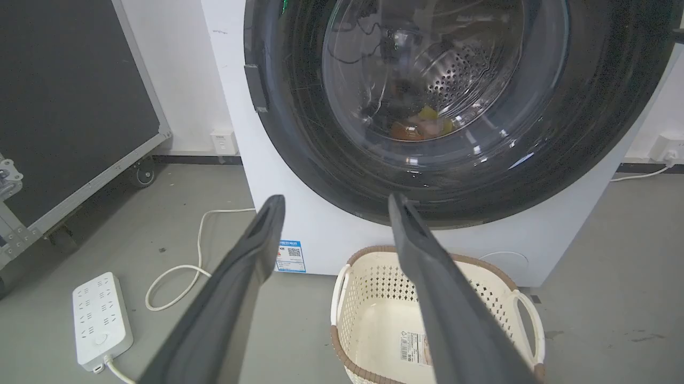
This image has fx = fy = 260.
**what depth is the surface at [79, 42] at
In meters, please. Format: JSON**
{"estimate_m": 0.702}

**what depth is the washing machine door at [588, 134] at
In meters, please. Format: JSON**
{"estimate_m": 0.319}

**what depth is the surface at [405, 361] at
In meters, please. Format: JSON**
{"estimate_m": 0.481}

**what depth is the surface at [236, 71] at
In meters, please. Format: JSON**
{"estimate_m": 0.368}

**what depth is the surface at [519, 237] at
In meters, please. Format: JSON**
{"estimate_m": 0.480}

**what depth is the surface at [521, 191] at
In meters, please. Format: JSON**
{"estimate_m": 0.376}

